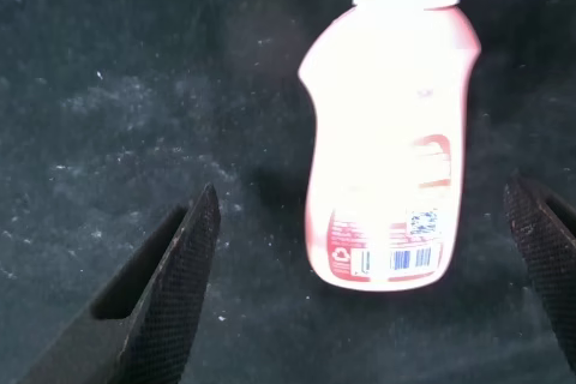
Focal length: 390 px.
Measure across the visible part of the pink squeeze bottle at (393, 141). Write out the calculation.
Actual size ≈ 4.6 cm
Opposite edges: (316, 141), (463, 141)
Size in pixels = 463 − 316 = 147 px
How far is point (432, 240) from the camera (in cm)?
13.3
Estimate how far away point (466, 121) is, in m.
0.139
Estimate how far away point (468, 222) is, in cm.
16.0
